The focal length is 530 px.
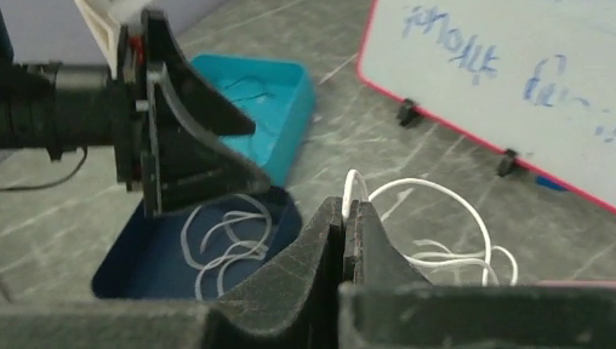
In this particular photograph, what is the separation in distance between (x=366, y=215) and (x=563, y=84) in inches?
20.12

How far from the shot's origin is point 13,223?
76.8 cm

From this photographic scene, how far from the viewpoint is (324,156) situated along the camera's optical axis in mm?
711

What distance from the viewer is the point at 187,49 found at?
889 mm

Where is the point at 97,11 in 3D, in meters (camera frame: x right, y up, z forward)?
(-0.115, 0.090, 0.300)

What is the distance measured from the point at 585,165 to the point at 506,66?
0.14 metres

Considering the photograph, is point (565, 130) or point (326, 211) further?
point (565, 130)

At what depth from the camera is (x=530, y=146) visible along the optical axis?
589 mm

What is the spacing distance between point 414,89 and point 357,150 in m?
0.11

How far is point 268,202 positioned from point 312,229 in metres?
0.56

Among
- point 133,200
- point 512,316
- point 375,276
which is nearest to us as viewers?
point 512,316

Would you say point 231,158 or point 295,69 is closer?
point 231,158

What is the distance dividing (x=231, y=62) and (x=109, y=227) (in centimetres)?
28.2

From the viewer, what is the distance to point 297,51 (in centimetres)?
83.2

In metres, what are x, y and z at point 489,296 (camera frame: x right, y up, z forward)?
(0.012, -0.008, 0.033)

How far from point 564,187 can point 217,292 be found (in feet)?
1.37

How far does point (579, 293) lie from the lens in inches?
1.28

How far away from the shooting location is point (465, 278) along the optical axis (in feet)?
1.88

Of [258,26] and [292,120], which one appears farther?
[258,26]

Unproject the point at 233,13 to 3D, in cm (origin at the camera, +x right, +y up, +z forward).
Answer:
(-12.7, 27.8, 91.7)

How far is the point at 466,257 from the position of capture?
0.59 meters

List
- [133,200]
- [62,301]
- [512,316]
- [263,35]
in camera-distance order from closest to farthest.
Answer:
[512,316] < [62,301] < [133,200] < [263,35]

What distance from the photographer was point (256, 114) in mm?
772
